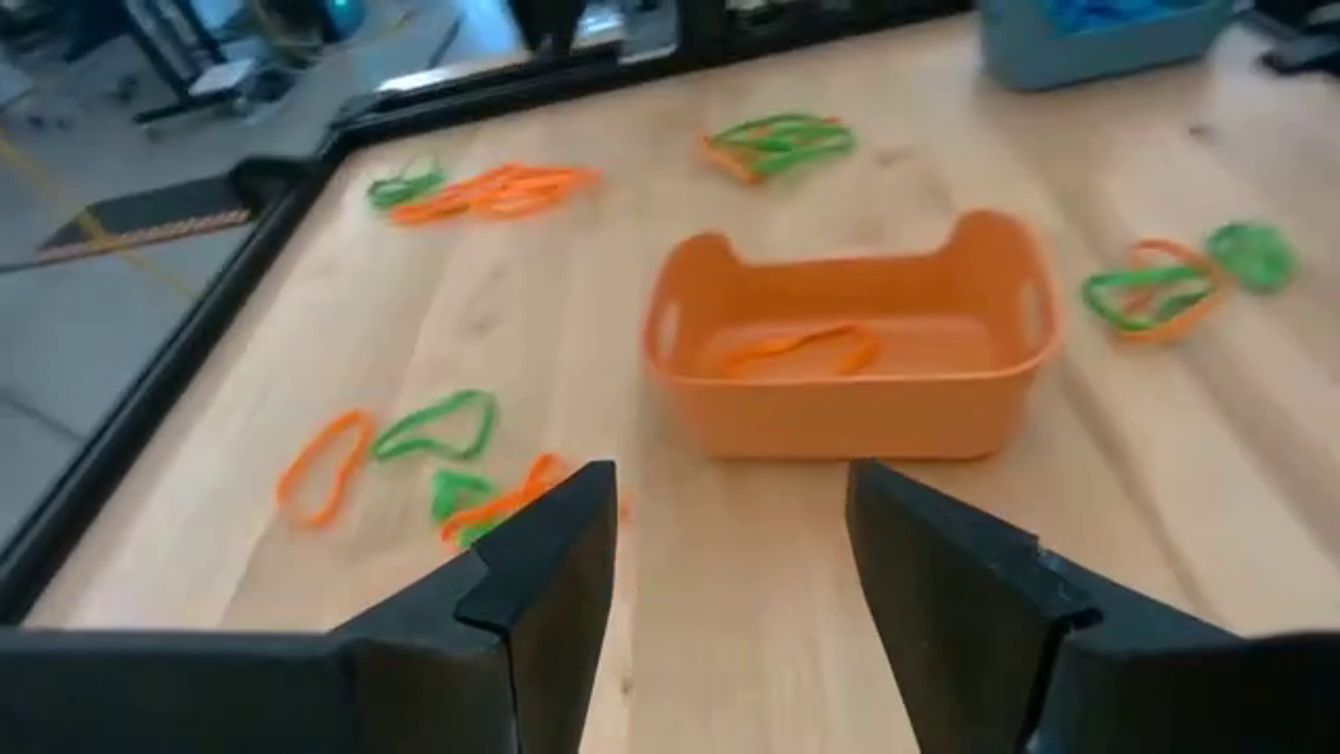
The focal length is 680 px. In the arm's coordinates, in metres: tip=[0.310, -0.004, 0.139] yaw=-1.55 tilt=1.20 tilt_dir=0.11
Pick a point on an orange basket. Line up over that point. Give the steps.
Orange basket: pixel (851, 344)
Going straight down, the gripper lands: below the image
Gap right in the image ≈ 0.046 m
Gap up in the image ≈ 0.185 m
Image right, in the arm's axes = (cos(yaw), sin(yaw)) = (cos(-1.55), sin(-1.55)) = (0.021, -1.000)
Image up, in the arm's axes = (-sin(yaw), cos(yaw)) = (1.000, 0.021)
Move = gap right · image right + gap up · image up = 0.046 · (0.021, -1.000) + 0.185 · (1.000, 0.021) = (0.186, -0.042) m
New position = tip + move = (0.310, -0.004) + (0.186, -0.042) = (0.496, -0.046) m
Distance to move = √(0.186² + (-0.042)²) = 0.191 m
Lined up to begin with (within 0.02 m)? 0.191 ≥ 0.02, so no
